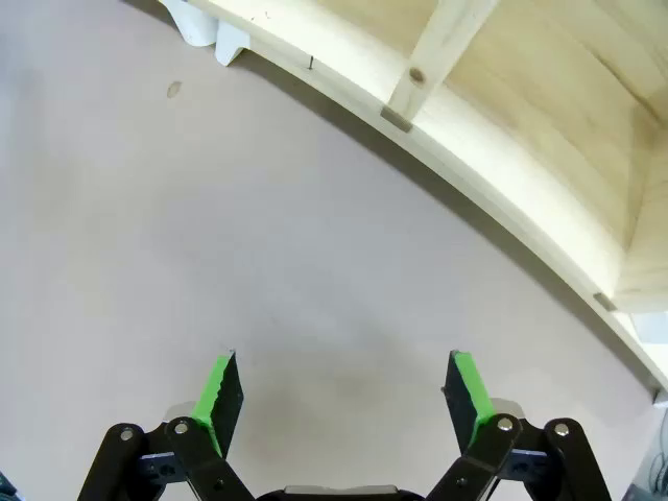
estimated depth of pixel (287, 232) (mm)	249
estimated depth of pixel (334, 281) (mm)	249
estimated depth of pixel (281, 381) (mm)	235
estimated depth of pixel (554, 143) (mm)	218
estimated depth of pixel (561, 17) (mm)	224
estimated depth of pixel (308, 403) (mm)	235
